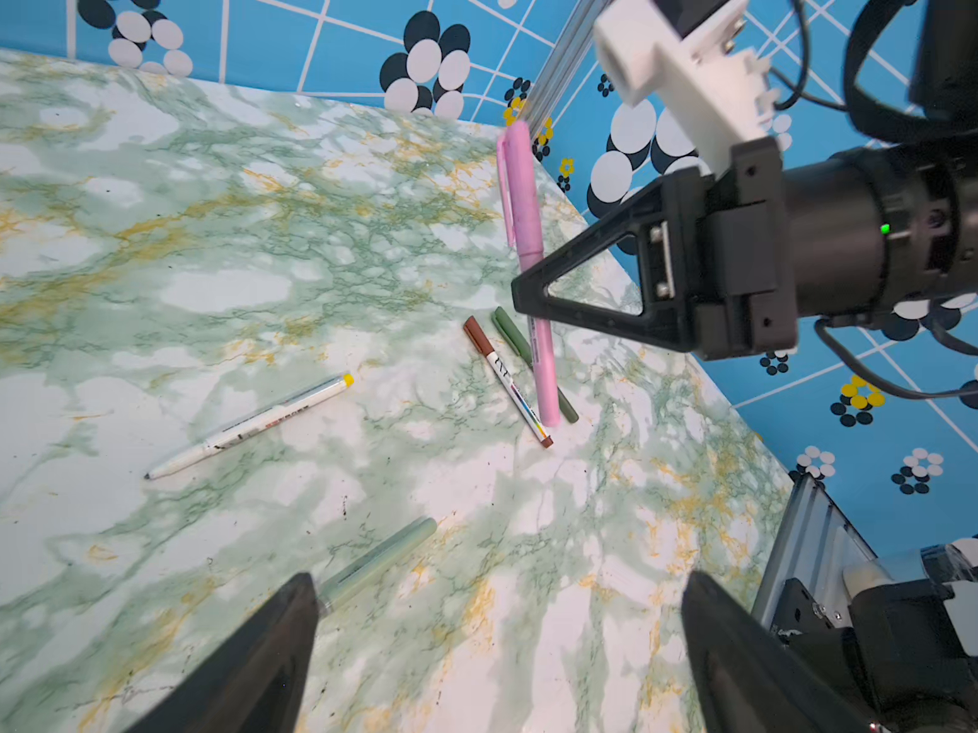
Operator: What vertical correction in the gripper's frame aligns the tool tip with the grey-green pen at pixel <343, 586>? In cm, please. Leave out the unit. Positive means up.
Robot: -13.6
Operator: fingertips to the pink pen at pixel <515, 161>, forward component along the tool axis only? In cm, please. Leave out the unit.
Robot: 14.1
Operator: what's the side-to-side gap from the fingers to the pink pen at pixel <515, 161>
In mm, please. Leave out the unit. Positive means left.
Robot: -11
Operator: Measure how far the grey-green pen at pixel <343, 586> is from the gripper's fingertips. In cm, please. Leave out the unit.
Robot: 18.9
